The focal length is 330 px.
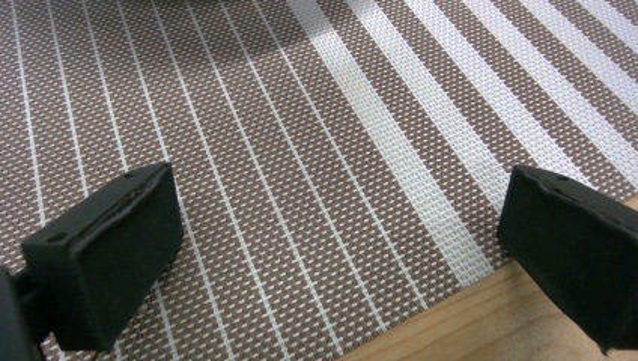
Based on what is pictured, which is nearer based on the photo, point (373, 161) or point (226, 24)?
point (373, 161)

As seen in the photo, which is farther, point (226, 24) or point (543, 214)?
point (226, 24)

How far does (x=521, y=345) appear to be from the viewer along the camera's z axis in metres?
0.085

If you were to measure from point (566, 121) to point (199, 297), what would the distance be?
0.132 m

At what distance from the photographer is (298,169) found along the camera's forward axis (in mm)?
104

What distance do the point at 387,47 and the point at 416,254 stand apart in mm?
79

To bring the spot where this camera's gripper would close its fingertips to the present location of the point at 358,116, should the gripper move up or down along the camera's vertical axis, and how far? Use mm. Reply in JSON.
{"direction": "up", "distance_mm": 24}

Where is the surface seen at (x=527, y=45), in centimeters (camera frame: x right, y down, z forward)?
(8.1, -5.3, 12.7)

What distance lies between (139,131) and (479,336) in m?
0.120

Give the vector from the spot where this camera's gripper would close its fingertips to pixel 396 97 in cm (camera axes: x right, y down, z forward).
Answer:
(1.8, -3.2, 0.4)

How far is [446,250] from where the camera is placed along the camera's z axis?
94mm

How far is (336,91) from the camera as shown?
4.59 inches

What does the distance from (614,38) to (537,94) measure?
47 mm

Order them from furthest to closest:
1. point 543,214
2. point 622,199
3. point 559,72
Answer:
point 559,72 > point 622,199 > point 543,214

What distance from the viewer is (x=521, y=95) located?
0.384ft

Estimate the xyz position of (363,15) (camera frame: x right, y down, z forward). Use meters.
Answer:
(0.018, -0.067, 0.132)

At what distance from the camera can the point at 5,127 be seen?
108 millimetres

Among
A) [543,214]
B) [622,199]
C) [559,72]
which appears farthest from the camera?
[559,72]

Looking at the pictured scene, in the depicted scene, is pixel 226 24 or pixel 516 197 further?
pixel 226 24

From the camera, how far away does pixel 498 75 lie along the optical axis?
0.121 meters

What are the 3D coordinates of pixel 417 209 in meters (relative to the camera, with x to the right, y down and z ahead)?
(0.030, 0.009, 0.099)

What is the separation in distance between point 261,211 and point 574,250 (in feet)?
0.250

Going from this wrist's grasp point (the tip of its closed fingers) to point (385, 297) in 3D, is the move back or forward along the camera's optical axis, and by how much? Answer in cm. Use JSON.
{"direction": "back", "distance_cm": 2.3}

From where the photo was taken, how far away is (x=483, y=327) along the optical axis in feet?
0.284

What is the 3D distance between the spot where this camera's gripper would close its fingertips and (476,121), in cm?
5.0

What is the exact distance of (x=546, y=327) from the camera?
0.284ft

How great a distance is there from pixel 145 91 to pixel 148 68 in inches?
0.41
